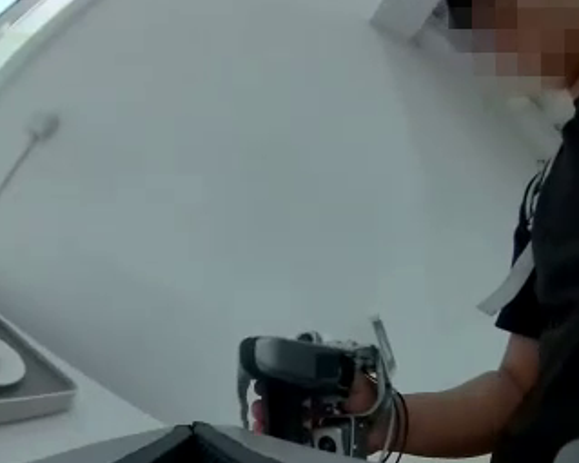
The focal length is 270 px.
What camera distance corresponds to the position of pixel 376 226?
0.809 m

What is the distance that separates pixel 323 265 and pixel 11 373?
673 millimetres

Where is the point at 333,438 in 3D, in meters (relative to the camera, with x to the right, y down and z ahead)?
(0.049, 0.164, 0.197)

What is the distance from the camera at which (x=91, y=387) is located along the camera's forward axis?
0.322 metres

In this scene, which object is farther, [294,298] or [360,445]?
[294,298]

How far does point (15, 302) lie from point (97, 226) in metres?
0.294

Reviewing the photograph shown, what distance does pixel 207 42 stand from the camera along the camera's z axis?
0.883m

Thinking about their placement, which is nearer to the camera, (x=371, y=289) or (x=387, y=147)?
(x=371, y=289)

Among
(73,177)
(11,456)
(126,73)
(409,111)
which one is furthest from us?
(409,111)

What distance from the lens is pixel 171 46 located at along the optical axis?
32.90 inches

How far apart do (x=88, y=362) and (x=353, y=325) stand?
0.647m

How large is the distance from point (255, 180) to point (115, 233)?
38.1 cm

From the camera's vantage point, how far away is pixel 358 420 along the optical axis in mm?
213

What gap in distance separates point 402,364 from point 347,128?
0.690 metres

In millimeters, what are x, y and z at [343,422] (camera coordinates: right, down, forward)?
(58, 156, 210)

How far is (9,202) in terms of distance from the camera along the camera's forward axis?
0.496 m

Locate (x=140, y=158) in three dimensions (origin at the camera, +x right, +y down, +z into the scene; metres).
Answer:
(-0.373, -0.209, 0.655)

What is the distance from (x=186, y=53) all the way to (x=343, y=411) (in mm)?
1045

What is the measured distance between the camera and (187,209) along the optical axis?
646mm

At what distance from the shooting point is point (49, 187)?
55.0 centimetres

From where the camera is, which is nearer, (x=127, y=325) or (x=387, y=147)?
(x=127, y=325)

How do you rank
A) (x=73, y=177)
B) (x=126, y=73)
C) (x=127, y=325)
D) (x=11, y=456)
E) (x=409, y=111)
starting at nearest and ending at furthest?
(x=11, y=456) < (x=127, y=325) < (x=73, y=177) < (x=126, y=73) < (x=409, y=111)

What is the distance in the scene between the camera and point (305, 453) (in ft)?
0.256
